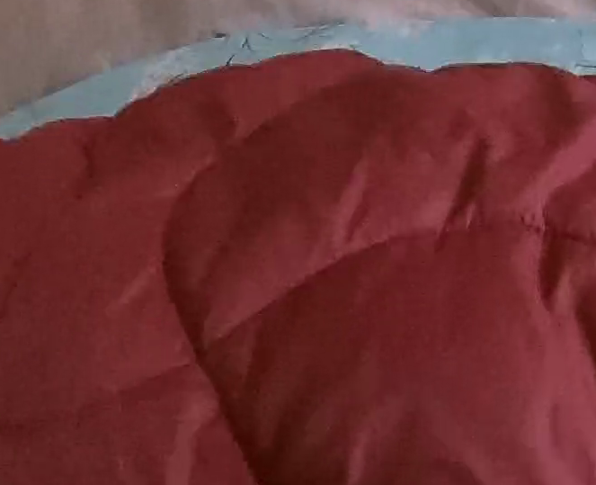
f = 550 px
farther of the spot at pixel [451, 192] and the spot at pixel [31, 285] = the spot at pixel [31, 285]
the spot at pixel [226, 57] z-depth = 481 mm
proximity winner the spot at pixel [471, 240] vs the spot at pixel [176, 52] = the spot at pixel [471, 240]
the spot at pixel [531, 103] distance to camera = 187 mm
the spot at pixel [116, 240] distance to camera = 185 mm
